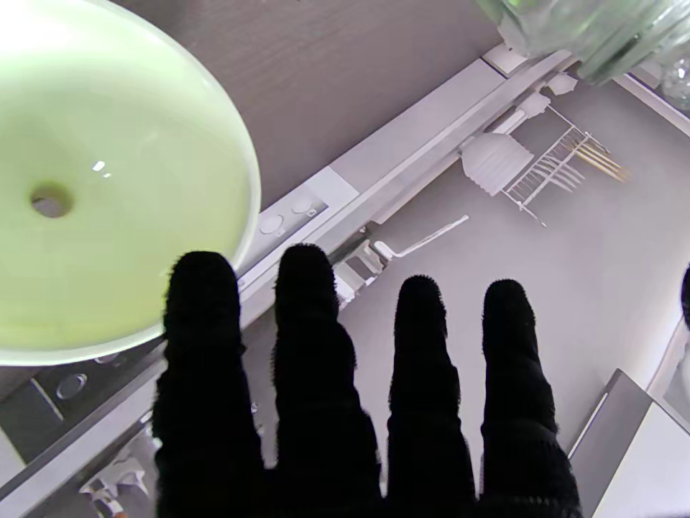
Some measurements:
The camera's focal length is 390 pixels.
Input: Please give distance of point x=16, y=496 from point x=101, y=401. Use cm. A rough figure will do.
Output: 9 cm.
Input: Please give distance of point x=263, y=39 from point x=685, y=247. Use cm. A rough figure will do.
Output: 59 cm.
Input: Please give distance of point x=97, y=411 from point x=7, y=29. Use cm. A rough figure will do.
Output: 37 cm.
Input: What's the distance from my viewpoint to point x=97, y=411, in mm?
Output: 406 mm.
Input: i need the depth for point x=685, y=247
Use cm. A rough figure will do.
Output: 49 cm.
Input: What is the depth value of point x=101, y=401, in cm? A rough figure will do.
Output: 41 cm.
